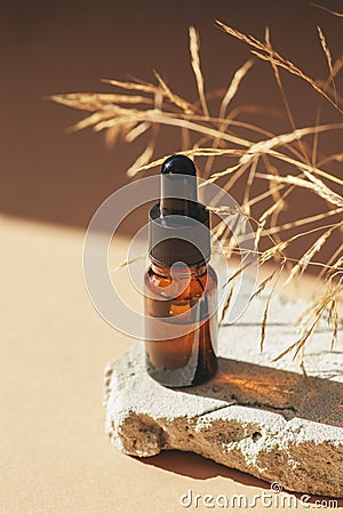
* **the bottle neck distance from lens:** 0.523 metres.
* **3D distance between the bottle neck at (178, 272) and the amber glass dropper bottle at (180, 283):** 0.007 metres.
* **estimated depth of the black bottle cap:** 0.515 metres.
